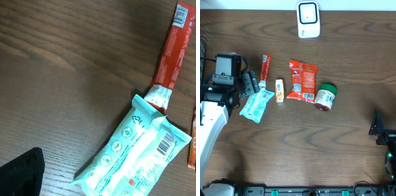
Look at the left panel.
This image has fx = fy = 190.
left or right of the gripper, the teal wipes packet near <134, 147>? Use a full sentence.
To reach the teal wipes packet near <134, 147>, the hand has to go right.

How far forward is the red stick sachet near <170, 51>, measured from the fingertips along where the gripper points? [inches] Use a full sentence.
Moving straight along its axis, the tool tip reaches the level of the red stick sachet near <170, 51> after 6.5 inches.

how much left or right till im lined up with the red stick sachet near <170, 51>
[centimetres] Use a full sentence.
The left/right gap between the gripper fingers and the red stick sachet near <170, 51> measures 6.7 centimetres to the right.

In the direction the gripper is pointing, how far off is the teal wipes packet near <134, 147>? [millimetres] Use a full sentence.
Looking down the gripper's axis, the fingertips are behind the teal wipes packet near <134, 147> by 90 millimetres.

